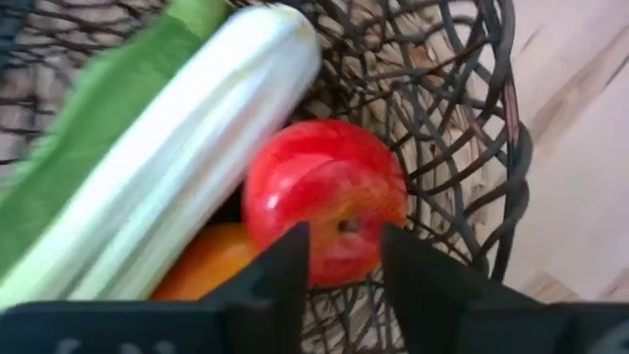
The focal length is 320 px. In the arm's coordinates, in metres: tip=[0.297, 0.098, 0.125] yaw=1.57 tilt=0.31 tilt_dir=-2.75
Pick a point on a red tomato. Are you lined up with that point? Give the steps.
Red tomato: pixel (324, 200)
Spot straight below the gripper: (352, 197)
Error right in the picture ≈ -0.011 m
Error up in the picture ≈ 0.007 m
Picture right, in the arm's axes = (cos(yaw), sin(yaw)) = (cos(1.57), sin(1.57)) = (0.001, 1.000)
Picture up, in the arm's axes = (-sin(yaw), cos(yaw)) = (-1.000, 0.001)
Move = error right · picture right + error up · picture up = -0.011 · (0.001, 1.000) + 0.007 · (-1.000, 0.001) = (-0.007, -0.011) m
New position = tip + move = (0.297, 0.098) + (-0.007, -0.011) = (0.290, 0.087) m
Length of the move = √((-0.007)² + (-0.011)²) = 0.013 m
Lined up (within 0.02 m)? 0.013 < 0.02, so yes
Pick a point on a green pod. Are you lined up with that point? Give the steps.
Green pod: pixel (88, 117)
Spot straight below the gripper: (352, 197)
Error right in the picture ≈ -0.126 m
Error up in the picture ≈ 0.047 m
Picture right, in the arm's axes = (cos(yaw), sin(yaw)) = (cos(1.57), sin(1.57)) = (0.001, 1.000)
Picture up, in the arm's axes = (-sin(yaw), cos(yaw)) = (-1.000, 0.001)
Move = error right · picture right + error up · picture up = -0.126 · (0.001, 1.000) + 0.047 · (-1.000, 0.001) = (-0.047, -0.126) m
New position = tip + move = (0.297, 0.098) + (-0.047, -0.126) = (0.250, -0.028) m
Length of the move = √((-0.047)² + (-0.126)²) = 0.134 m
Lined up (within 0.02 m)? 0.134 ≥ 0.02, so no
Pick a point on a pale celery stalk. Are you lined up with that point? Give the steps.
Pale celery stalk: pixel (168, 168)
Spot straight below the gripper: (352, 197)
Error right in the picture ≈ -0.084 m
Error up in the picture ≈ 0.022 m
Picture right, in the arm's axes = (cos(yaw), sin(yaw)) = (cos(1.57), sin(1.57)) = (0.001, 1.000)
Picture up, in the arm's axes = (-sin(yaw), cos(yaw)) = (-1.000, 0.001)
Move = error right · picture right + error up · picture up = -0.084 · (0.001, 1.000) + 0.022 · (-1.000, 0.001) = (-0.022, -0.084) m
New position = tip + move = (0.297, 0.098) + (-0.022, -0.084) = (0.275, 0.014) m
Length of the move = √((-0.022)² + (-0.084)²) = 0.087 m
Lined up (within 0.02 m)? 0.087 ≥ 0.02, so no
